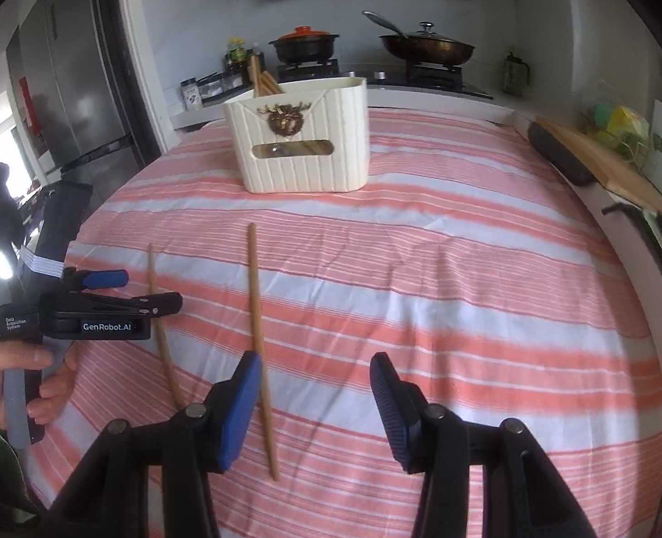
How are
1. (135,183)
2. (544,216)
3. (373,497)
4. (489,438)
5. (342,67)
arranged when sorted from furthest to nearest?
(342,67) > (135,183) > (544,216) > (373,497) > (489,438)

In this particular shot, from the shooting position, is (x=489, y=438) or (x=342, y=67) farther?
(x=342, y=67)

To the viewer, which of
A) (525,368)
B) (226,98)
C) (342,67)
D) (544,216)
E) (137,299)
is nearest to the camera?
(525,368)

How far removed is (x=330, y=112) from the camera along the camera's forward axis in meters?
0.253

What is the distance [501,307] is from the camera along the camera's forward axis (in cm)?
19.0

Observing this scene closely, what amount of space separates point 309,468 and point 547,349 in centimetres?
18.8

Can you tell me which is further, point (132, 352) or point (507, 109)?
point (507, 109)

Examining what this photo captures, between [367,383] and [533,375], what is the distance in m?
0.122

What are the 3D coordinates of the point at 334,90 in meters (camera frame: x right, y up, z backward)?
(0.006, 0.178, -0.236)

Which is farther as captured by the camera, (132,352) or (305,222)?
(305,222)

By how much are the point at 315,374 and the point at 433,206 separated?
0.217m

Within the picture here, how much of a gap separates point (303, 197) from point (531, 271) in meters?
0.259

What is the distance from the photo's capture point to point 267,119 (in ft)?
0.873

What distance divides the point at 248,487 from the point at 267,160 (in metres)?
0.316

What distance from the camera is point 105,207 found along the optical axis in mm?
399

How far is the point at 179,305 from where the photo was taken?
0.691 feet

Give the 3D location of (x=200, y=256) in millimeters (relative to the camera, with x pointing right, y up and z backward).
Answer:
(-131, 13, -260)

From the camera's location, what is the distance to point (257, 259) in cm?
25.0

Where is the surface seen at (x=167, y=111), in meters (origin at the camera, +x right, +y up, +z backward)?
(-0.534, 0.542, -0.705)

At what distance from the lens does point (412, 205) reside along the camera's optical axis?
11.38 inches

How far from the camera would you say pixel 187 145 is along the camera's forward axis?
1.874 feet

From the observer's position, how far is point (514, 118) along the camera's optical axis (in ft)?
1.688

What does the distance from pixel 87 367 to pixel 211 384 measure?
5.60 inches
